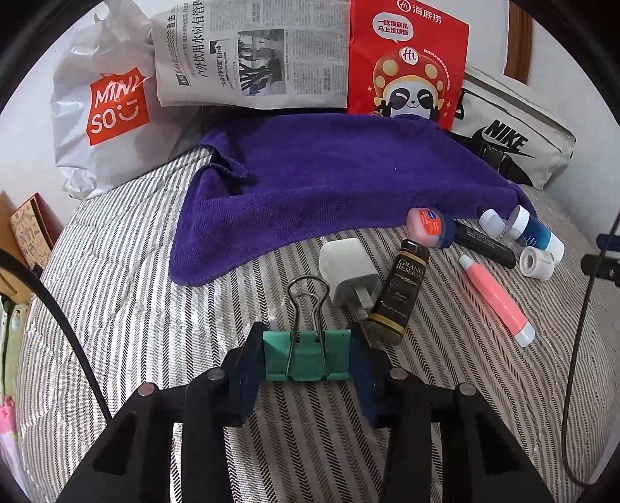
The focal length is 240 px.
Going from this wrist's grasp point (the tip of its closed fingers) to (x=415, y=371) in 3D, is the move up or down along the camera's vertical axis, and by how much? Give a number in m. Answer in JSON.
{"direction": "down", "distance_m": 0.021}

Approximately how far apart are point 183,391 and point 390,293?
0.384 feet

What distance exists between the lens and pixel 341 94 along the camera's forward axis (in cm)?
27.5

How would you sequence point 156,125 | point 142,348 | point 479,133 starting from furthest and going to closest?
point 479,133 > point 156,125 > point 142,348

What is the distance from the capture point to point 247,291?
0.472ft

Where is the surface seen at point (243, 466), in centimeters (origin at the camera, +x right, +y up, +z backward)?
(-2.9, -9.3, -7.9)

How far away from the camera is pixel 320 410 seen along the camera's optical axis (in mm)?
100

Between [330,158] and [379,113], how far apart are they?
0.521 feet

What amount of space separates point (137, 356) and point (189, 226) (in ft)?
0.295

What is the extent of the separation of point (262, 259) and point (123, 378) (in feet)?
0.405

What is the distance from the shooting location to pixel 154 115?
194 mm

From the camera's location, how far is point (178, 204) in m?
0.206

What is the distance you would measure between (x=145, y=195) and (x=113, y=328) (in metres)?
0.172

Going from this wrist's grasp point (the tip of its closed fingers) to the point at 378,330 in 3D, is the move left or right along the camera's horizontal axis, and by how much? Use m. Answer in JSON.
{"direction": "right", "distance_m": 0.039}

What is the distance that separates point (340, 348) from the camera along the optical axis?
107 millimetres

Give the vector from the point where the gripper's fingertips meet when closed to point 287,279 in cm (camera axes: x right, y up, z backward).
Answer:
(-1.2, 2.7, -1.9)

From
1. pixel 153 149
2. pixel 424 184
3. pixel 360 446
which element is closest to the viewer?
pixel 360 446

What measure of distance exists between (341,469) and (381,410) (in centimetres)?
5.0

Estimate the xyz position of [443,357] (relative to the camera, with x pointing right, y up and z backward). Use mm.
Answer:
(79, -52, -115)

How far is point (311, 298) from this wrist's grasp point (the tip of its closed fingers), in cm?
2.0

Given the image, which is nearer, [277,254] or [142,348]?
[142,348]

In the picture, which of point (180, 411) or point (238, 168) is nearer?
point (180, 411)

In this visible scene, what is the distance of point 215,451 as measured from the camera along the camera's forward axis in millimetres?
44

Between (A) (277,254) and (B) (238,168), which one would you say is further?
(B) (238,168)

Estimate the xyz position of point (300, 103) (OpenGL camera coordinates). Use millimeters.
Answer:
(-7, 223, -266)

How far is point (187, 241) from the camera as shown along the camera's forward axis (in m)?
0.140

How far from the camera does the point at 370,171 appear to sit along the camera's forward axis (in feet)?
0.772
